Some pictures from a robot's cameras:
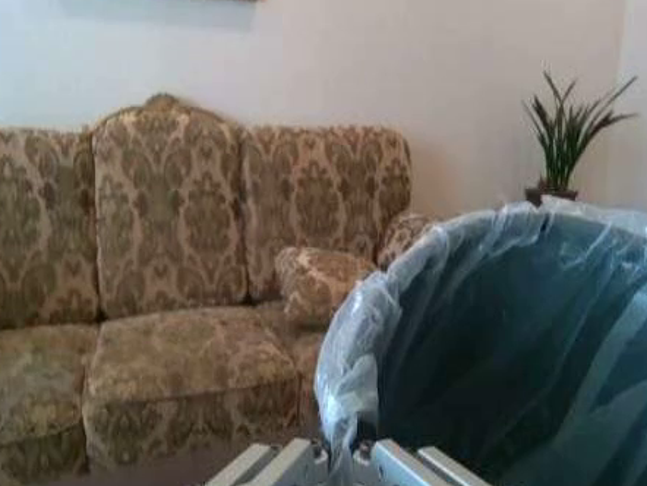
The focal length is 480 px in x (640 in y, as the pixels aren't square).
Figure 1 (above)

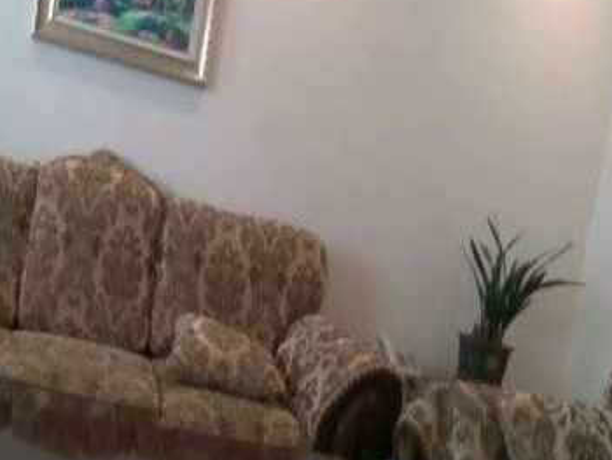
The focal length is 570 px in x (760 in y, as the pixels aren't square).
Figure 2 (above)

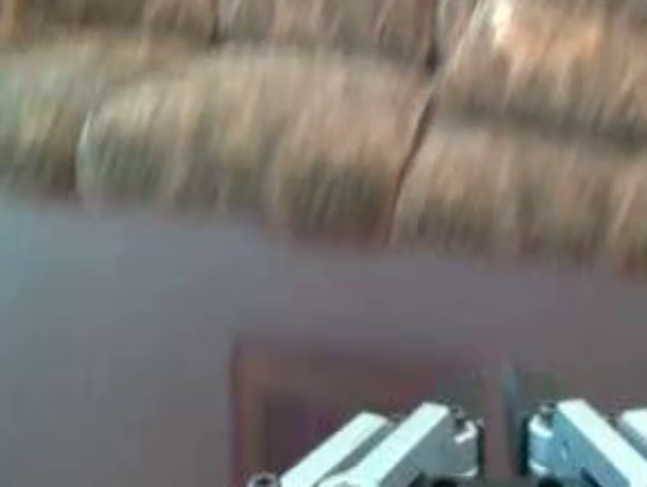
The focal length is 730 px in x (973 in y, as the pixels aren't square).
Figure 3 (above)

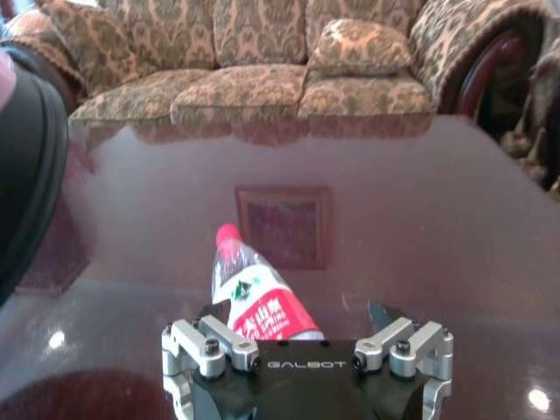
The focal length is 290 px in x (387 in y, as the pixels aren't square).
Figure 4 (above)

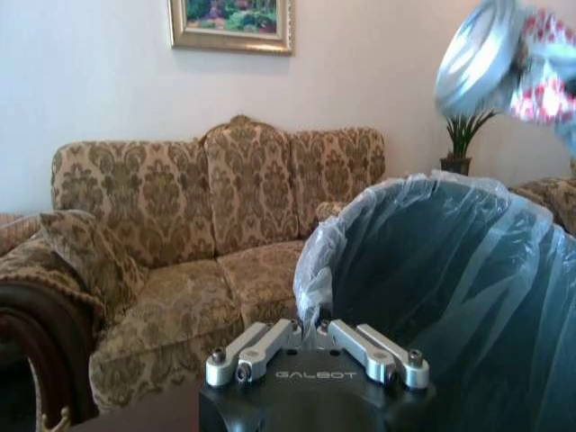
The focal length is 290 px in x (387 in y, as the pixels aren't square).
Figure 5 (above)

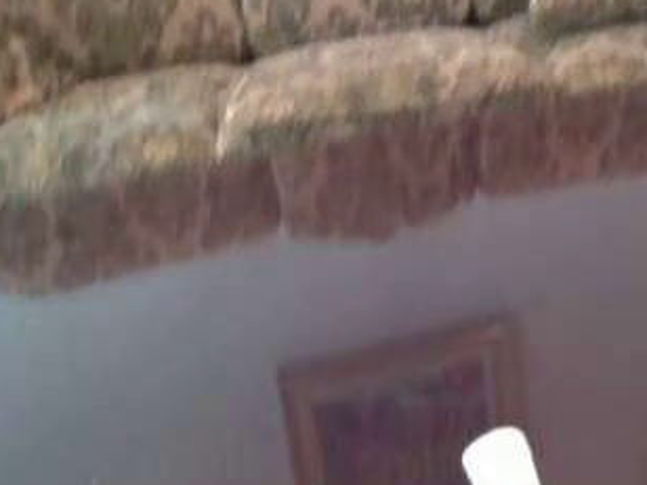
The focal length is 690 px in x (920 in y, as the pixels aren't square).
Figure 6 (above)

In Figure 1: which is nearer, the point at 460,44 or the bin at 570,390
the bin at 570,390
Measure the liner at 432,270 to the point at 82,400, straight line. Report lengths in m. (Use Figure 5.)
1.21 m
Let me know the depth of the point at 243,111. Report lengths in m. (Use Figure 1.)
2.12 m
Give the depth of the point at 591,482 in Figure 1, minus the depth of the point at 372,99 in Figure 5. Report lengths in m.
-2.15 m
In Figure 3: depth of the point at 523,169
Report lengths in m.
1.17 m
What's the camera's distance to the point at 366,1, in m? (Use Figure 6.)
1.64 m
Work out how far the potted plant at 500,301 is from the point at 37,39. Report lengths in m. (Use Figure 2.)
2.40 m
